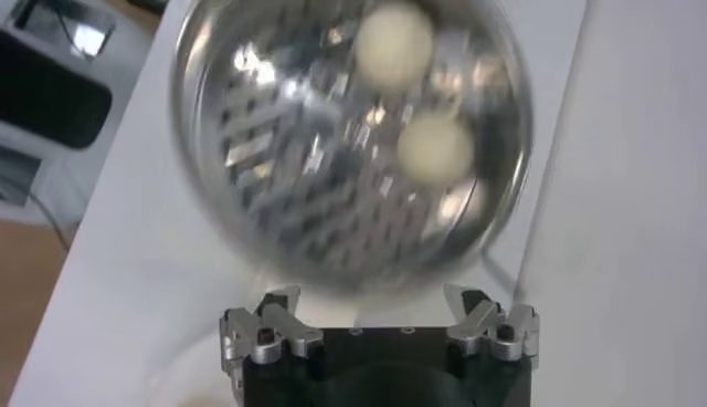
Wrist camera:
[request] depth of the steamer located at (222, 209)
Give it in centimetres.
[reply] The depth is 31.3 cm.
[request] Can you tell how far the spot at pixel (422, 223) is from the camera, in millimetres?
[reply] I'd say 364 mm.
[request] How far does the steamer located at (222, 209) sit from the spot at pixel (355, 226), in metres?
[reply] ~0.122 m
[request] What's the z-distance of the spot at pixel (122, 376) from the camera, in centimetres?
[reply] The camera is 42.3 cm from the spot at pixel (122, 376).
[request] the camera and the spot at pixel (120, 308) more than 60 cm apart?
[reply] no
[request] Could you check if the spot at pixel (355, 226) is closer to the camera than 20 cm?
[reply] no
